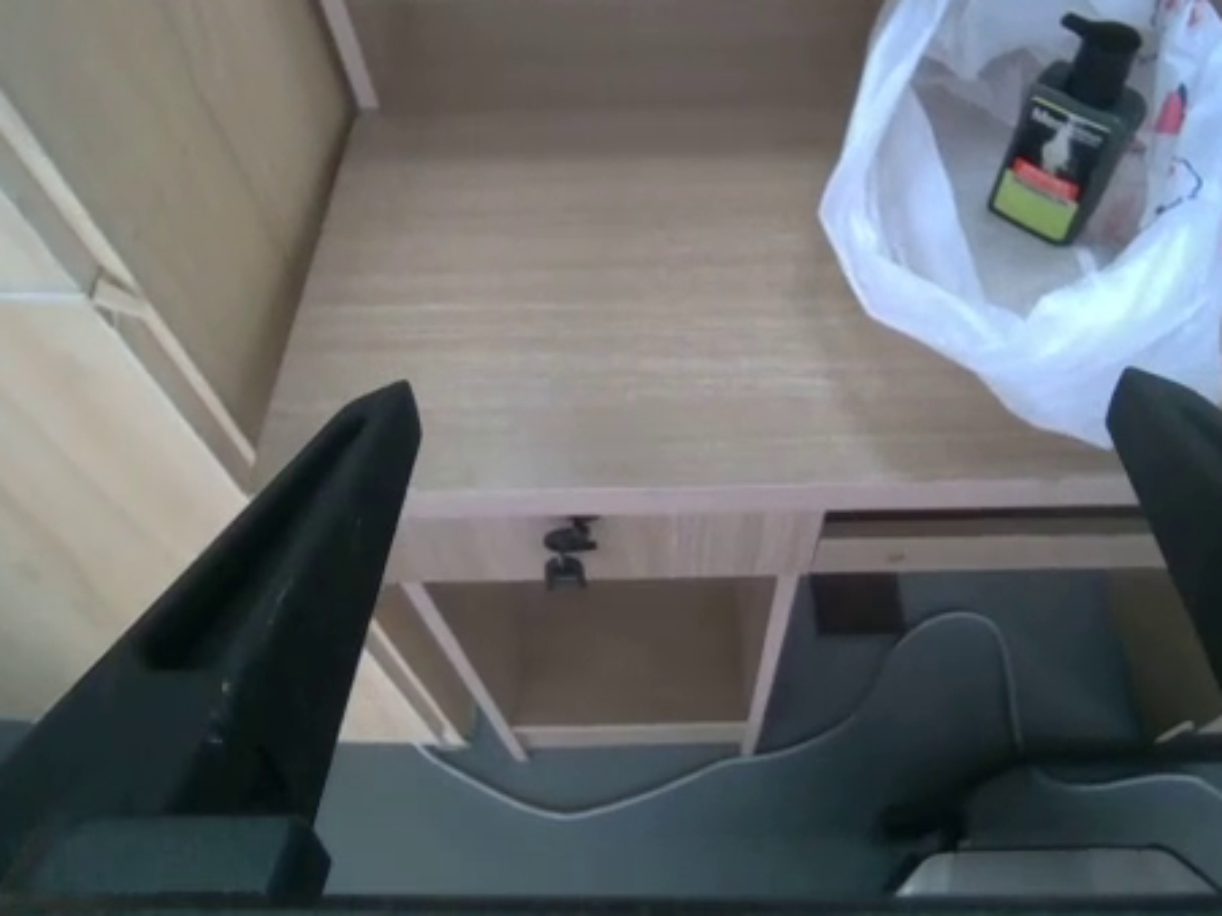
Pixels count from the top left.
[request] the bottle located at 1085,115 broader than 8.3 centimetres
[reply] no
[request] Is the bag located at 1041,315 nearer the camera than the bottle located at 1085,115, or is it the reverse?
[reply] the bag
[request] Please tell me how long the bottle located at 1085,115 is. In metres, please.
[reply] 0.133 metres
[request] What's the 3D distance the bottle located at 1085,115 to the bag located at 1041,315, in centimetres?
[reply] 16.3 centimetres
